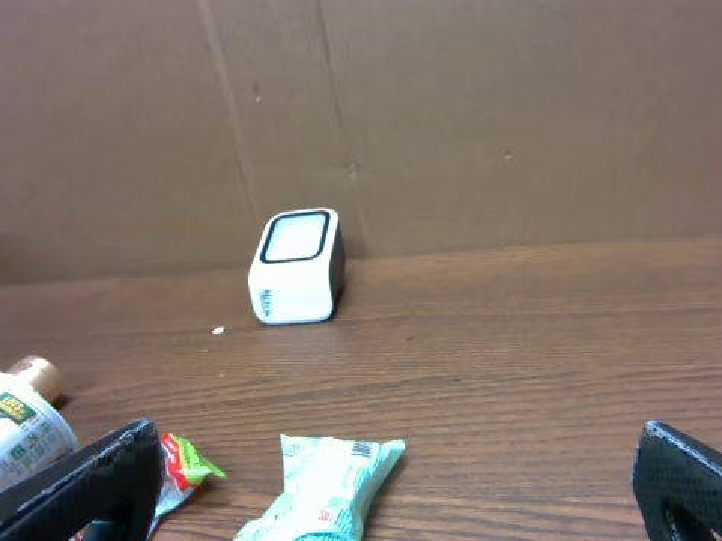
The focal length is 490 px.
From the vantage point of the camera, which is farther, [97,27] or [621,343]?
[97,27]

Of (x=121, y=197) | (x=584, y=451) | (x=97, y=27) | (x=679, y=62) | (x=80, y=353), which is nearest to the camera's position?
(x=584, y=451)

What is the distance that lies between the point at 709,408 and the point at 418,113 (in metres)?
0.413

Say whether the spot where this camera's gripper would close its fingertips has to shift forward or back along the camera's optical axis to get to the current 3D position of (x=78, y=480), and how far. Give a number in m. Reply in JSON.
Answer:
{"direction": "back", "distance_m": 0.020}

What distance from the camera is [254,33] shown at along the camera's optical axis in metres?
0.573

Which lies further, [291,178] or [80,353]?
[291,178]

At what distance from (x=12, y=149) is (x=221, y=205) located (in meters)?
0.316

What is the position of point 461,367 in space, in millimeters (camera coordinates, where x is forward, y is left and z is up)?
(414, -86, -83)

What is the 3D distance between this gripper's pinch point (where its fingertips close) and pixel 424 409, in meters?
0.295

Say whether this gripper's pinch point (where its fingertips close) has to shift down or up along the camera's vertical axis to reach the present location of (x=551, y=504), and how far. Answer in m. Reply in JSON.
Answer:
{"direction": "down", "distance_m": 0.104}

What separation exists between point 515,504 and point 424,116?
428 mm

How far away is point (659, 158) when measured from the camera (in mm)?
525

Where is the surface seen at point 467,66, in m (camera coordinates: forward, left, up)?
(0.535, -0.119, 0.228)

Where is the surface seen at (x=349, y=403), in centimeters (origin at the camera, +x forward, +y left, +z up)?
(40.0, 0.8, -10.8)

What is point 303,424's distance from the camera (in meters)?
0.388

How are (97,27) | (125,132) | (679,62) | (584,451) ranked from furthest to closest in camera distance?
(125,132), (97,27), (679,62), (584,451)

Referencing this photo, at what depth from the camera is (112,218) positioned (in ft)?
2.415

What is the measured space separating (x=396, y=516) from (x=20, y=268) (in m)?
0.786

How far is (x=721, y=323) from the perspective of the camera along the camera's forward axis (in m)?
0.397

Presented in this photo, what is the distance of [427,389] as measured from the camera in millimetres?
396

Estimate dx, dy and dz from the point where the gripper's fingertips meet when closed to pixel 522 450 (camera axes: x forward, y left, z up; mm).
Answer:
(227, -103, -87)

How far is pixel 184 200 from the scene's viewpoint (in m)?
0.695

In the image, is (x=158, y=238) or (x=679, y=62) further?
(x=158, y=238)

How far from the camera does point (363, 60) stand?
558 mm

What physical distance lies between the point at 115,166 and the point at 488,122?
0.506 meters

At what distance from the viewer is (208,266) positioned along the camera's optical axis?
2.410 ft

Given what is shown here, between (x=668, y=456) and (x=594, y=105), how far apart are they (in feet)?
1.744
